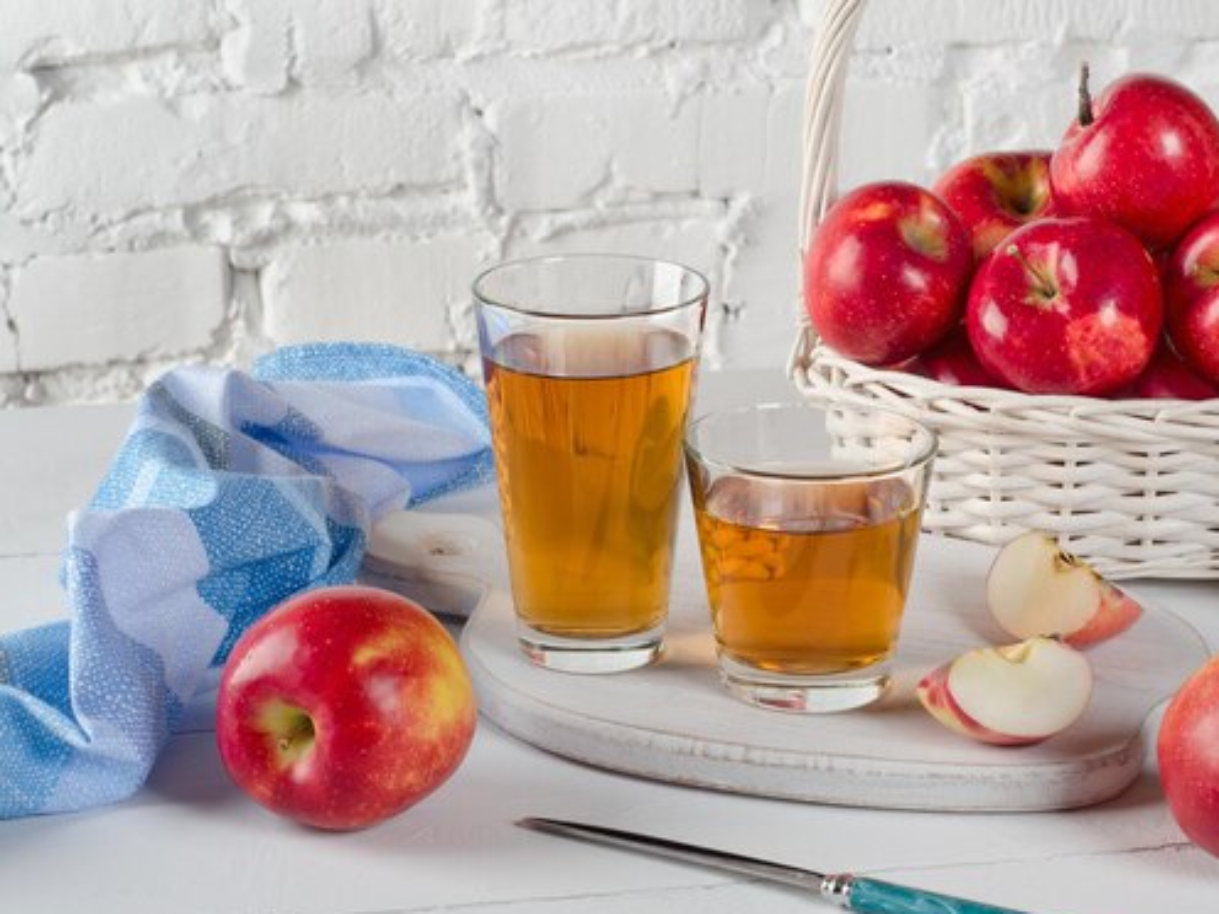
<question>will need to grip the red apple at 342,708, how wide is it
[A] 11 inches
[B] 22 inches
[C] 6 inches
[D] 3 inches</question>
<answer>D</answer>
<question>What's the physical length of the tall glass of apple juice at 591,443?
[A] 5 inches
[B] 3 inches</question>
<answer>A</answer>
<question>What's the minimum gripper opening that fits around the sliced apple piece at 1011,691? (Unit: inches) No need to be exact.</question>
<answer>1 inch</answer>
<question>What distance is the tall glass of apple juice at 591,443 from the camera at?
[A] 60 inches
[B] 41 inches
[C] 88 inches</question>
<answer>B</answer>
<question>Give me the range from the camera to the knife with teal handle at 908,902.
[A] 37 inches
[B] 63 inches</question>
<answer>A</answer>
